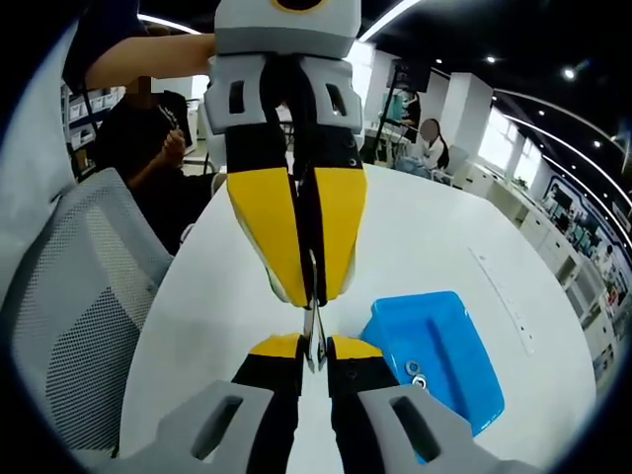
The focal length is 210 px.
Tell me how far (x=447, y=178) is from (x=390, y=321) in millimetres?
2262

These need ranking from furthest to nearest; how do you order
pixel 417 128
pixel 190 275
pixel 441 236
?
pixel 417 128 → pixel 441 236 → pixel 190 275

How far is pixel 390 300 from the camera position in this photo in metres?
0.190

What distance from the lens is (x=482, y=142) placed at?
9.866 feet

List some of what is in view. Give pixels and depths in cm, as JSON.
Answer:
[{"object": "container", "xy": [439, 347], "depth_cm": 20.2}]

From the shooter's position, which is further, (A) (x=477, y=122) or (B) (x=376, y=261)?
(A) (x=477, y=122)

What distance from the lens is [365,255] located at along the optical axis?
0.322 meters

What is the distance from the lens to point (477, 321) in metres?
0.241

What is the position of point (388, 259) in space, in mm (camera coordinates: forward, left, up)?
(324, -114, -28)

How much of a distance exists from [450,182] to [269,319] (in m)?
2.387

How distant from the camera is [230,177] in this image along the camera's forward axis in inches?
2.48

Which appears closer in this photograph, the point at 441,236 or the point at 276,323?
the point at 276,323

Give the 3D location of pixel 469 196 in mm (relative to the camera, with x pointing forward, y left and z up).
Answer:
(781, -715, 215)

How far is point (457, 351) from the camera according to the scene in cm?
18.1

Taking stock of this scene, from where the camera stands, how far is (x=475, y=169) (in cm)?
251.3

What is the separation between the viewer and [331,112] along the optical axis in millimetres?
80

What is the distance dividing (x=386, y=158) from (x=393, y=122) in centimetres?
58.2

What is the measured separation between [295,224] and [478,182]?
3.503m
